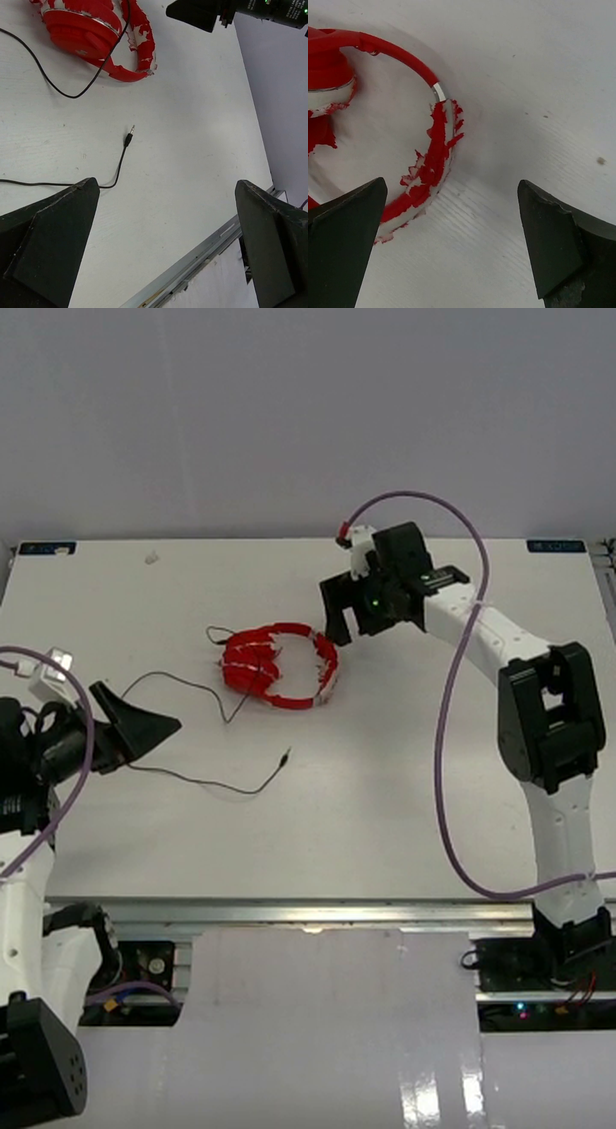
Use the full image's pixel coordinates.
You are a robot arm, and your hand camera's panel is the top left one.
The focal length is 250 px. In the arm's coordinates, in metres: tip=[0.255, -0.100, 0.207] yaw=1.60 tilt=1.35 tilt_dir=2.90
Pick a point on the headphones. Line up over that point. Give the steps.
Headphones: at (97, 35)
Where the gripper would land: (34, 210)
Offset right in the picture ~ 0.004 m
Offset up in the picture ~ 0.193 m
Picture right, in the arm's axes = (cos(yaw), sin(yaw)) = (cos(1.60), sin(1.60)) = (-0.029, 1.000)
Picture up, in the arm's axes = (-sin(yaw), cos(yaw)) = (-1.000, -0.029)
Move = offset right * picture right + offset up * picture up = 0.004 * (-0.029, 1.000) + 0.193 * (-1.000, -0.029) = (-0.193, -0.002) m
Target = tip + move = (0.255, -0.100) + (-0.193, -0.002) = (0.062, -0.102) m
Length of the move = sqrt((-0.193)**2 + (-0.002)**2) = 0.193 m
Already lined up (within 0.02 m)? 0.193 >= 0.02, so no
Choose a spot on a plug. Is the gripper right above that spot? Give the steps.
Plug: at (130, 135)
Where the gripper would land: (34, 210)
Offset right in the picture ~ 0.114 m
Offset up in the picture ~ 0.125 m
Picture right, in the arm's axes = (cos(yaw), sin(yaw)) = (cos(1.60), sin(1.60)) = (-0.029, 1.000)
Picture up, in the arm's axes = (-sin(yaw), cos(yaw)) = (-1.000, -0.029)
Move = offset right * picture right + offset up * picture up = 0.114 * (-0.029, 1.000) + 0.125 * (-1.000, -0.029) = (-0.128, 0.110) m
Target = tip + move = (0.255, -0.100) + (-0.128, 0.110) = (0.127, 0.010) m
Length of the move = sqrt((-0.128)**2 + 0.110**2) = 0.169 m
Lined up (within 0.02 m)? 0.169 >= 0.02, so no
